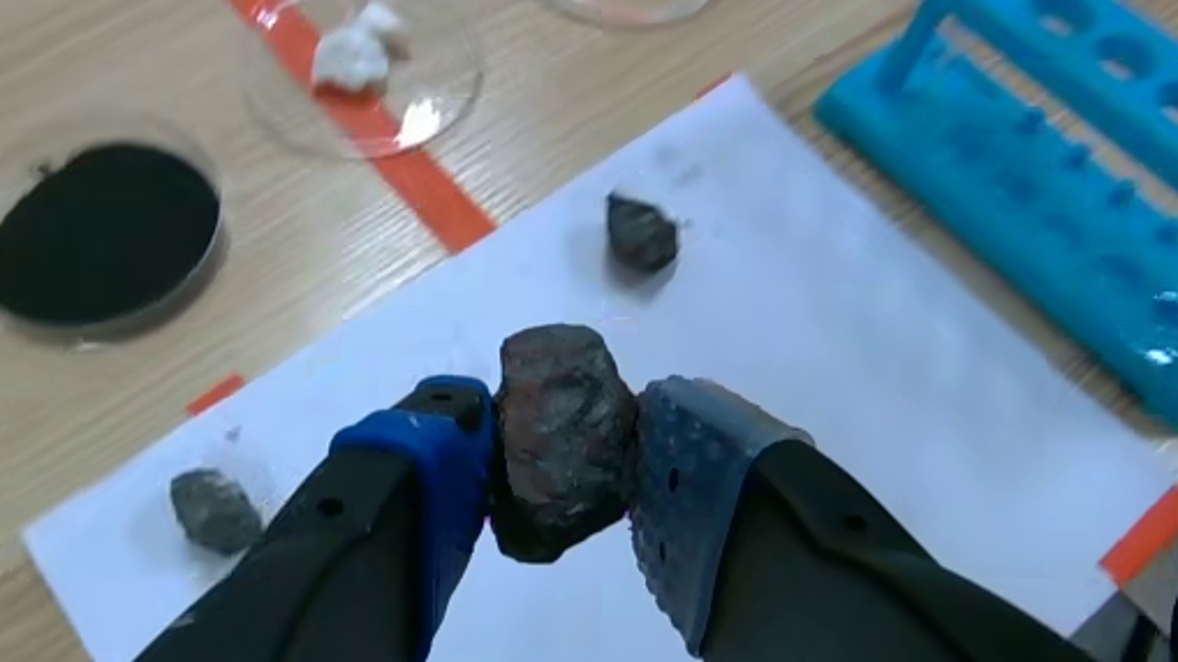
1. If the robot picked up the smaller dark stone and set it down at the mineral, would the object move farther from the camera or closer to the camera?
Closer
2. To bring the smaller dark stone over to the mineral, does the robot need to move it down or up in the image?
Down
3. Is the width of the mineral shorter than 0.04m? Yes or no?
Yes
